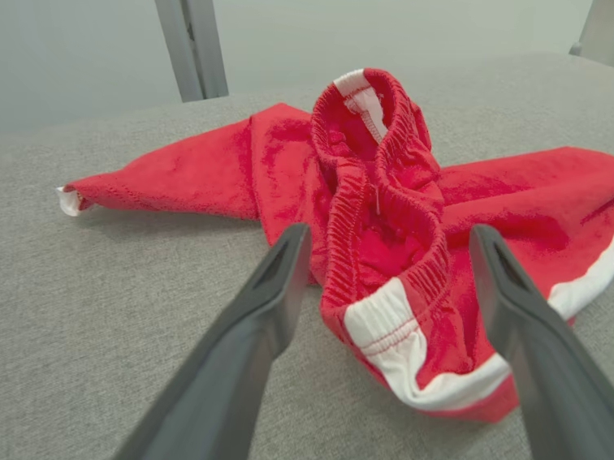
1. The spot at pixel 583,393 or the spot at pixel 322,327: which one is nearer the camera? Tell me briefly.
That's the spot at pixel 583,393.
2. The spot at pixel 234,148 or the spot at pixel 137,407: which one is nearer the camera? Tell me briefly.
That's the spot at pixel 137,407.
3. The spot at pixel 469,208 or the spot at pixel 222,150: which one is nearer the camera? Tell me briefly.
That's the spot at pixel 469,208.
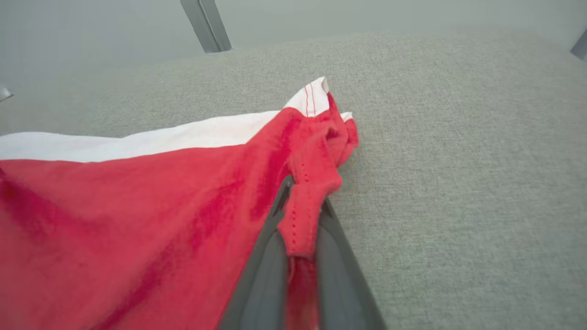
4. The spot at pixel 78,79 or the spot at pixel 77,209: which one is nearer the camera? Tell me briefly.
That's the spot at pixel 77,209.
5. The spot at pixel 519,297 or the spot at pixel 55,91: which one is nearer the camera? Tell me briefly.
That's the spot at pixel 519,297.
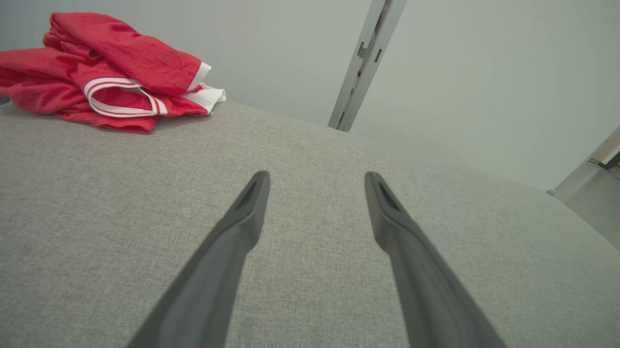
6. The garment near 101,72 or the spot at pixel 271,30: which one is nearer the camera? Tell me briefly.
That's the garment near 101,72.
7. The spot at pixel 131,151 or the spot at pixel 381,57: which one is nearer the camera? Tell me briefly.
That's the spot at pixel 131,151.
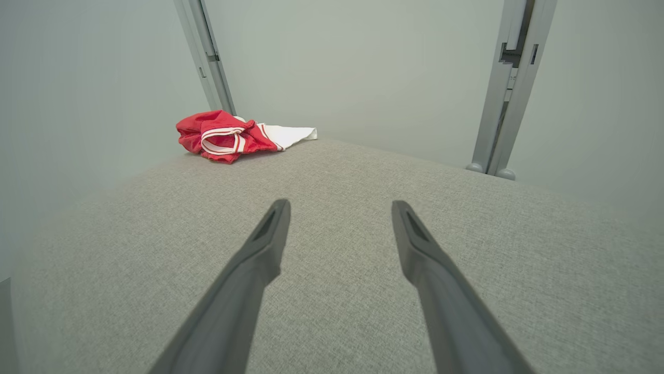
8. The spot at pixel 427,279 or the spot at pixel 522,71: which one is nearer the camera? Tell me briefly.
That's the spot at pixel 427,279.
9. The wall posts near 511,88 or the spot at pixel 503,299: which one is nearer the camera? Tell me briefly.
That's the spot at pixel 503,299.
